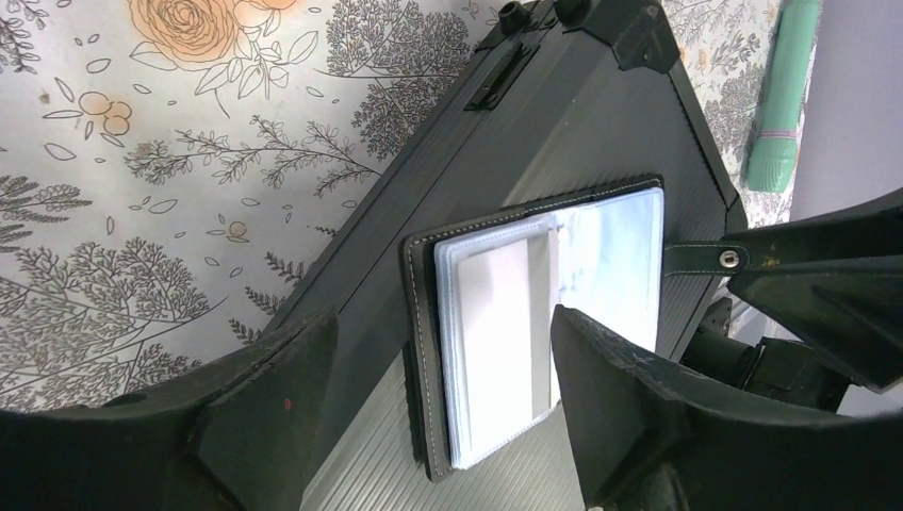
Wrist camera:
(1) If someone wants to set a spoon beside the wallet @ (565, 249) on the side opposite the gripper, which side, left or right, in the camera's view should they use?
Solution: Right
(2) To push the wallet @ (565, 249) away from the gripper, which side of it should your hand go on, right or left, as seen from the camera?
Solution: Left
